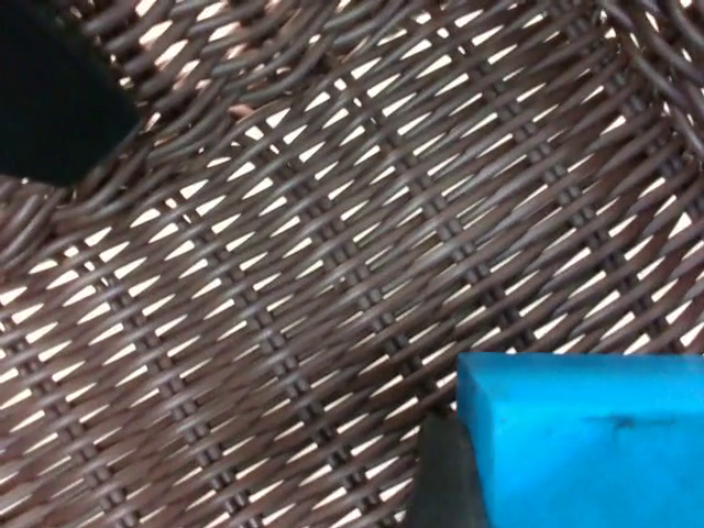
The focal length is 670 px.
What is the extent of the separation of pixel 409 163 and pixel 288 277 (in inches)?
1.49

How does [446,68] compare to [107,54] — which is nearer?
[107,54]

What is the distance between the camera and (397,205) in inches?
5.97

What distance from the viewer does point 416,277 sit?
15.1 cm

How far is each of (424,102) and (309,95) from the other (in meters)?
0.03

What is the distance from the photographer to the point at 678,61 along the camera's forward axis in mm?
143

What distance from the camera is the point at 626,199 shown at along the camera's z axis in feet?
0.50

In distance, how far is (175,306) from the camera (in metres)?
0.15

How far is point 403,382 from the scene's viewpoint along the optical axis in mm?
150

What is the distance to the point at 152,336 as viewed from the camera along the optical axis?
0.15 m

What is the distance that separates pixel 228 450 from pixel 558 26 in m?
0.12

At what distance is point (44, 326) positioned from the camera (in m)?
0.15

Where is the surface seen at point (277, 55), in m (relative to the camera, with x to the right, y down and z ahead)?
(-0.016, -0.048, 0.143)

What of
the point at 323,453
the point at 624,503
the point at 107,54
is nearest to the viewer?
the point at 624,503

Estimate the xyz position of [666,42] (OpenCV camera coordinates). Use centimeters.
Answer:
(6.7, -5.1, 14.4)

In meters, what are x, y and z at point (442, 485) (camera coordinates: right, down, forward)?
(0.012, 0.027, 0.091)

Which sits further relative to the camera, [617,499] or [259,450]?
[259,450]

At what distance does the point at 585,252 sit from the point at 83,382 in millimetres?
116

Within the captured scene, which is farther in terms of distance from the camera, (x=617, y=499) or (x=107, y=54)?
(x=107, y=54)

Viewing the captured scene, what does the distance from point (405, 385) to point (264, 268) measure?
0.135ft

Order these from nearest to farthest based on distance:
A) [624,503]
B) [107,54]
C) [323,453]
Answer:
1. [624,503]
2. [107,54]
3. [323,453]

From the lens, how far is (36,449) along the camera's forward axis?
150mm

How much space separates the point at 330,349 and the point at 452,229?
3.8 centimetres
